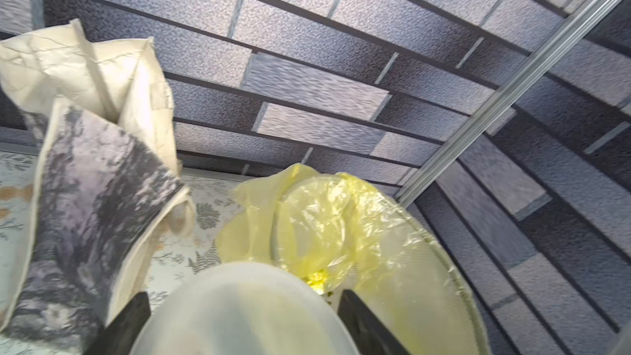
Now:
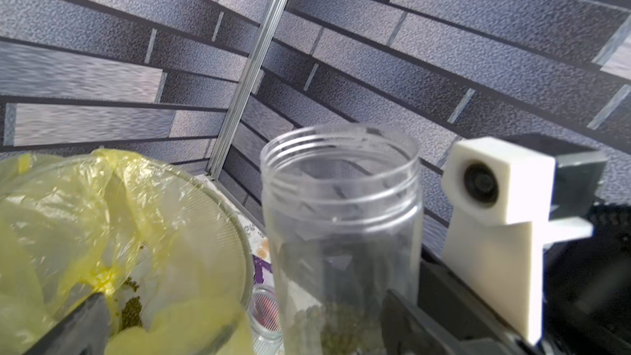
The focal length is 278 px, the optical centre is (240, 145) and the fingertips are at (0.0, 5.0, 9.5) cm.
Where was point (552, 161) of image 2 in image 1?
out of view
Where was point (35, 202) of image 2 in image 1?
[303, 207]
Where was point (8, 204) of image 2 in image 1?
[290, 204]
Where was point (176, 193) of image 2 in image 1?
[402, 237]
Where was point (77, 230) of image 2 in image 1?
[323, 238]
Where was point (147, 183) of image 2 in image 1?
[376, 217]
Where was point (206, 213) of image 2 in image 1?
[425, 269]
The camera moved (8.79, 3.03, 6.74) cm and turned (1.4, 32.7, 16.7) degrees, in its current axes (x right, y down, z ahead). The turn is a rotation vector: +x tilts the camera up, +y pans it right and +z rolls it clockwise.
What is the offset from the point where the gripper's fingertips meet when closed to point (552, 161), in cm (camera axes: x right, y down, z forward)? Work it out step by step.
In image 1: out of view, so can't triangulate
Estimated depth: about 11.1 cm
Right of the camera = (x - centre x) * depth / focal length = (552 - 240) * 11.1 / 278 = 12.5 cm
Down from the camera = (y - centre y) * depth / focal length = (161 - 145) * 11.1 / 278 = 0.6 cm
Offset = (right, down, depth) - fingertips = (12.5, 0.6, 11.1) - (0.0, 5.0, 9.5) = (12.5, -4.4, 1.6) cm
Would closing now pinch that exact spot? no
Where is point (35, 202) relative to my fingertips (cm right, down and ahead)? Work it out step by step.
In image 1: (303, 207)
Lens distortion: small
Without the rotation = (303, 207) rotated by (-1.4, -32.7, -16.7) degrees = (159, 218)
Parallax in x = 159 - 35 = 124 px
Pixels from centre = 159 - 240 = -81 px
Depth = (focal length * move right - pixels from centre * move ahead) / parallax = (278 * 8.79 - (-81) * 6.74) / 124 = (2443.62 - (-545.94)) / 124 = 2989.56 / 124 = 24.1 cm
Right of the camera: about -17.9 cm
Down from the camera: about 4.6 cm
Offset = (right, down, depth) - fingertips = (-17.9, 4.6, 24.1) - (0.0, 5.0, 9.5) = (-17.9, -0.4, 14.6) cm
Would closing now pinch that exact spot? no
